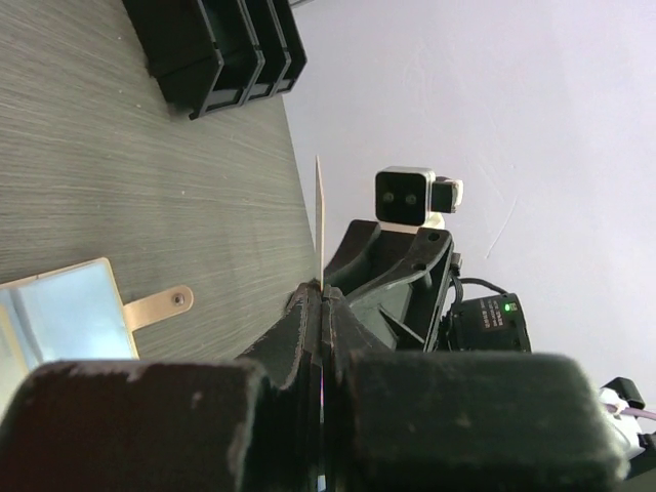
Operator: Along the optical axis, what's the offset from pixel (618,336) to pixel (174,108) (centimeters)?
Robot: -24.5 centimetres
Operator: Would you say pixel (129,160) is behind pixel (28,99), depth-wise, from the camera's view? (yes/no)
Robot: Yes
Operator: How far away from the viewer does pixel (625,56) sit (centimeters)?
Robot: 65.2 centimetres
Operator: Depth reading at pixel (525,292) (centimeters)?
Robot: 70.6 centimetres
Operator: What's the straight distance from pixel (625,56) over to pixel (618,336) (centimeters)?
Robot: 46.5 centimetres
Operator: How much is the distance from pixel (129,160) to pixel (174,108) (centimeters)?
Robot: 11.1 centimetres
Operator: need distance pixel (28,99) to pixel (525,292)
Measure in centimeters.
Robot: 72.4 centimetres
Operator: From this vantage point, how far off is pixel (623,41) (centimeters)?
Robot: 65.3 centimetres
